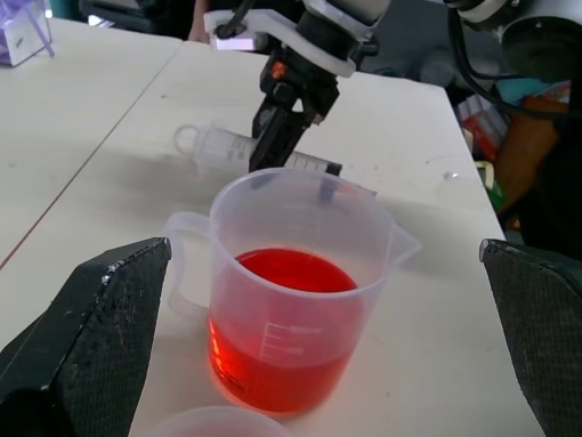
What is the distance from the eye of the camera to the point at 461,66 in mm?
347

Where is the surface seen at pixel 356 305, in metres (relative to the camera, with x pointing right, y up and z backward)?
(0.029, -0.038, -0.199)

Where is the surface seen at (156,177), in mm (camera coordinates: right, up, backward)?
(-115, 35, -384)

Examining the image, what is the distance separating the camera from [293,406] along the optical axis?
0.791ft

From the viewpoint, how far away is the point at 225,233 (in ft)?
0.777

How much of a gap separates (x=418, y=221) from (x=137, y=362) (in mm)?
353

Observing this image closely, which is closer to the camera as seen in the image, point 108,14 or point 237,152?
point 237,152

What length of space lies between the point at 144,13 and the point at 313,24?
877mm

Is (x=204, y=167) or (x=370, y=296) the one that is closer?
(x=370, y=296)

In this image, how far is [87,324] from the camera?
63 millimetres

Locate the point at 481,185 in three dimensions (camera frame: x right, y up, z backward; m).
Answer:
(0.197, 0.034, -0.469)

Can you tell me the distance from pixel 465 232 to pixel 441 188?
6.4 centimetres

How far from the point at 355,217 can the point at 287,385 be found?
0.094 meters

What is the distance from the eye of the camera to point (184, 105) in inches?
19.29

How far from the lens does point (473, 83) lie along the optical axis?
0.356 meters

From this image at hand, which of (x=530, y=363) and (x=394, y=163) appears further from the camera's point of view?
(x=394, y=163)

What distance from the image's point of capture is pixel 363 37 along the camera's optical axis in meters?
0.315

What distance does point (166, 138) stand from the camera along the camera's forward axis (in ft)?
1.415

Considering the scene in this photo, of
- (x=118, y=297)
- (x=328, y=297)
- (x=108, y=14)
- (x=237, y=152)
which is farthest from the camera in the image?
(x=108, y=14)

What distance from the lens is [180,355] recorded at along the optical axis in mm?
260

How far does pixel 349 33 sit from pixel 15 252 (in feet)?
0.887

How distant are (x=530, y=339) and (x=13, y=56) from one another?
0.579m

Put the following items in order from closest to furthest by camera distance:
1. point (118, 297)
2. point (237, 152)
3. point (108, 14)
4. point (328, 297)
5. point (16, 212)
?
point (118, 297) → point (328, 297) → point (16, 212) → point (237, 152) → point (108, 14)
